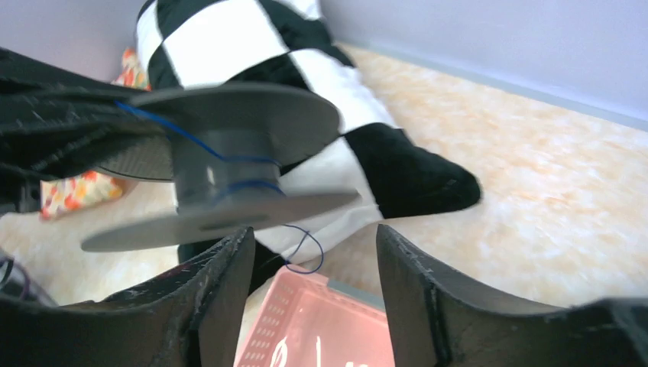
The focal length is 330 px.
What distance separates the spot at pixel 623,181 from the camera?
48.0 cm, roughly.
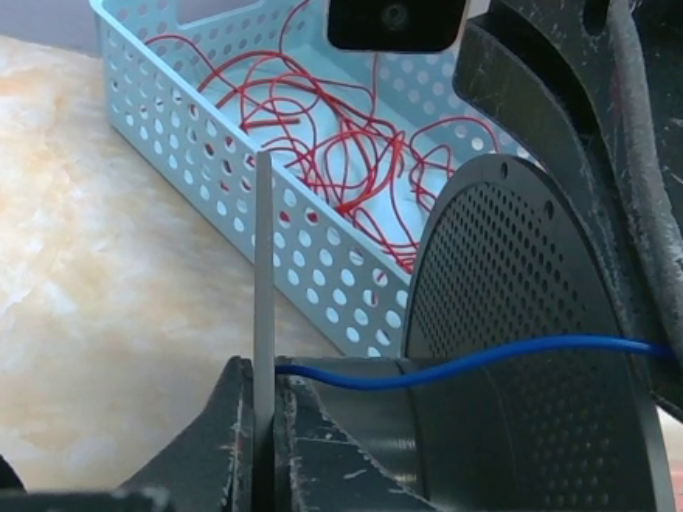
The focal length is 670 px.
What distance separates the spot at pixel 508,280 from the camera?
16.5 cm, roughly.
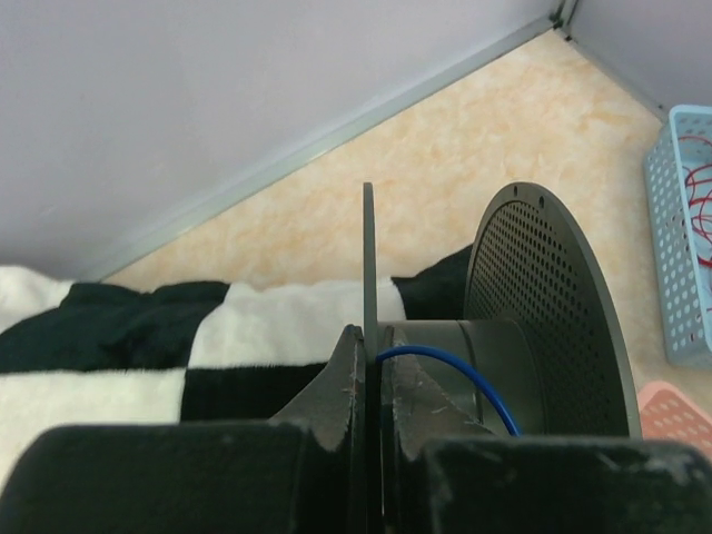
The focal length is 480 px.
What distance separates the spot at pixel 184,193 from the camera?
59.9 cm, roughly.
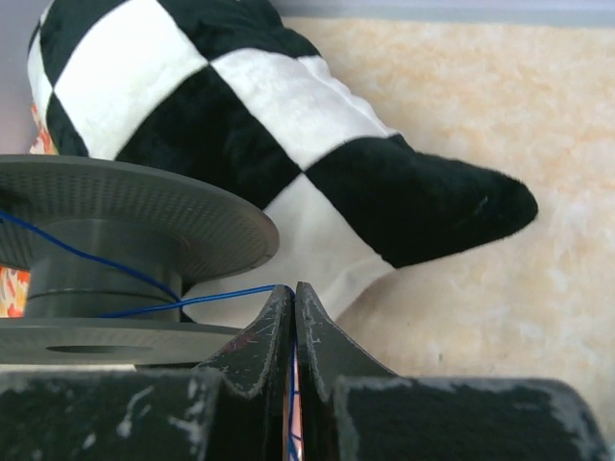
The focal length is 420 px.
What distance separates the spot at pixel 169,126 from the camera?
36.7 cm, roughly.
